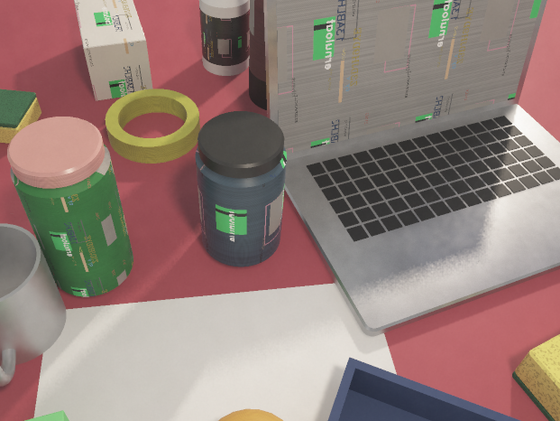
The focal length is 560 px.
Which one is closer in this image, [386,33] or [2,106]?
[386,33]

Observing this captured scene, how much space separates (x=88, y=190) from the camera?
0.407m

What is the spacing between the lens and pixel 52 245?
43.9 centimetres

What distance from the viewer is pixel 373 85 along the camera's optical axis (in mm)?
595

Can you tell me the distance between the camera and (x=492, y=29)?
614mm

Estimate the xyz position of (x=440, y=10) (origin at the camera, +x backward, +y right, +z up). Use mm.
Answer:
(-573, 163, 203)

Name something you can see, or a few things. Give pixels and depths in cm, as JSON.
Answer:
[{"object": "box", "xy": [113, 44], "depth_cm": 63.6}, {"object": "jar", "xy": [72, 203], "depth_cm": 40.6}]

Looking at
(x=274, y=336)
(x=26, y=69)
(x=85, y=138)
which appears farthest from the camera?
(x=26, y=69)

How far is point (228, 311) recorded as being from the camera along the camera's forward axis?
0.493m

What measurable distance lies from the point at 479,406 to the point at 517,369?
0.234 feet

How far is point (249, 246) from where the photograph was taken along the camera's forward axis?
1.633 ft

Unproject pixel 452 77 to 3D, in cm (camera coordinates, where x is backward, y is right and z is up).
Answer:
(-63.2, 19.3, 14.9)

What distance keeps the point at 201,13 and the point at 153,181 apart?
0.229 m

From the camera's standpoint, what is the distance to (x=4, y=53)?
0.739 meters

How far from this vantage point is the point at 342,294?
1.661 ft

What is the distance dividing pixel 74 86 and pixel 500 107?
1.726 feet

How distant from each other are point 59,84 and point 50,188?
35.5cm

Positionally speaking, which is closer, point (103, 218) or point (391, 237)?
point (103, 218)
